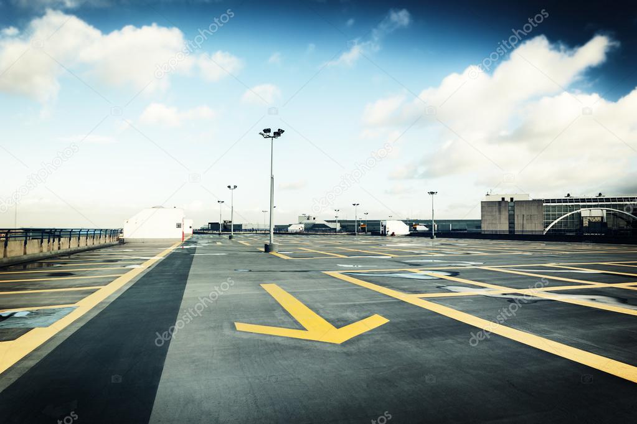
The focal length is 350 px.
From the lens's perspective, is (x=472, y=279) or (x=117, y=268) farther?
(x=117, y=268)

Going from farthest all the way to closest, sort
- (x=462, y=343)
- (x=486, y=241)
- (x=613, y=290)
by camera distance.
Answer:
(x=486, y=241)
(x=613, y=290)
(x=462, y=343)

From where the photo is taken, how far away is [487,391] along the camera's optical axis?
3594mm

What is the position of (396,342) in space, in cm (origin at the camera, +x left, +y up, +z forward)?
(-116, -194, 512)

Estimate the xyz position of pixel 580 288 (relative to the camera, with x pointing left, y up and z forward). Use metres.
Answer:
(-7.35, -2.15, 9.70)

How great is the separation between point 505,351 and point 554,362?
1.87 feet

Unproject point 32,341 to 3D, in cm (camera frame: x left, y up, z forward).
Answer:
(419, -189, 505)

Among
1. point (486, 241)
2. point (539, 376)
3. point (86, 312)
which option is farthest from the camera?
point (486, 241)

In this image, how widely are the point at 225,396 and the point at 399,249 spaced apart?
2471cm

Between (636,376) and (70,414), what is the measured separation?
5.96 m

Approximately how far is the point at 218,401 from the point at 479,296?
282 inches

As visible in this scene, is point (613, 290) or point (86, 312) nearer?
point (86, 312)

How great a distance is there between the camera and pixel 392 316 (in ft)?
21.7

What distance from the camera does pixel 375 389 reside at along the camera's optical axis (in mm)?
3645

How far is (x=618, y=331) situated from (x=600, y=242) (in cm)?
4667

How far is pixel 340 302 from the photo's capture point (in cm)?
786

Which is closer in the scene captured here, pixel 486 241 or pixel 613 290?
pixel 613 290

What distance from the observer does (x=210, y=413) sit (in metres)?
3.17

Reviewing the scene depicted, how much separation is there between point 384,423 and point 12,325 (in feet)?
20.9

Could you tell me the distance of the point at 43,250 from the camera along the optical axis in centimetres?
1972

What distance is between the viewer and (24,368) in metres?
4.06

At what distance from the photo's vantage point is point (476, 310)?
7.11m

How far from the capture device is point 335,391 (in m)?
3.58
